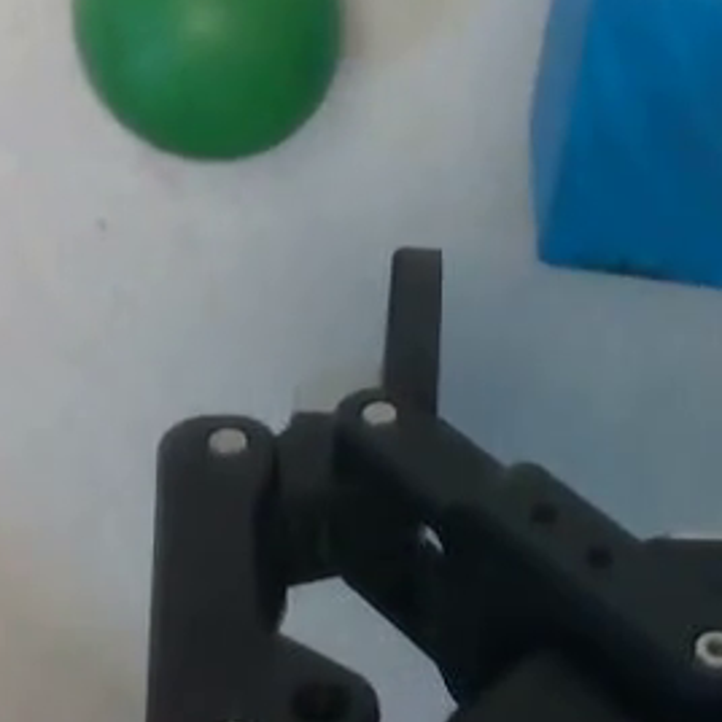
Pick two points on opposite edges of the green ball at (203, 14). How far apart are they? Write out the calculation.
True size ≈ 4.1 cm
Edges: (74, 14), (343, 14)
Apparent size = 343 − 74 = 269 px
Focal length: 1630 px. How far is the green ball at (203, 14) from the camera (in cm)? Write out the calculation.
Depth = focal length × true size / apparent size = 1630 × 4.1 / 269 = 24.8 cm
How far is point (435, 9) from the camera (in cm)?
28.8
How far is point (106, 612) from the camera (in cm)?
38.2
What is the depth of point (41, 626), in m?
0.385
